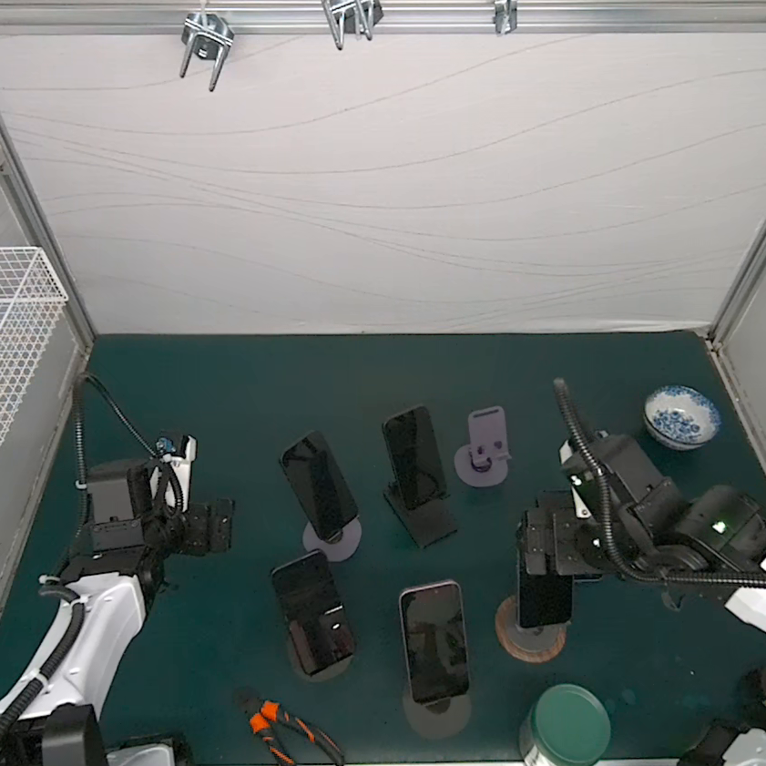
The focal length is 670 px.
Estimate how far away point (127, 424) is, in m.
0.768
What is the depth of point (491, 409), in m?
0.984
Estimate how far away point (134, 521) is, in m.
0.675
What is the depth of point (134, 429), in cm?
76.9
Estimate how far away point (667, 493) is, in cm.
56.7
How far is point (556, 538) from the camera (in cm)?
66.7
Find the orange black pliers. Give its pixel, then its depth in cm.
(266, 716), 81.0 cm
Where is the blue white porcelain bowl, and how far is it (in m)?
(677, 417), 1.110 m
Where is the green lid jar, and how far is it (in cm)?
(566, 725), 71.4 cm
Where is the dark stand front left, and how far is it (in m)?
(326, 672), 0.804 m
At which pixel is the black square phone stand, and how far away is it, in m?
(427, 516), 0.993 m
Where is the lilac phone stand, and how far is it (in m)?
(484, 462), 1.007 m
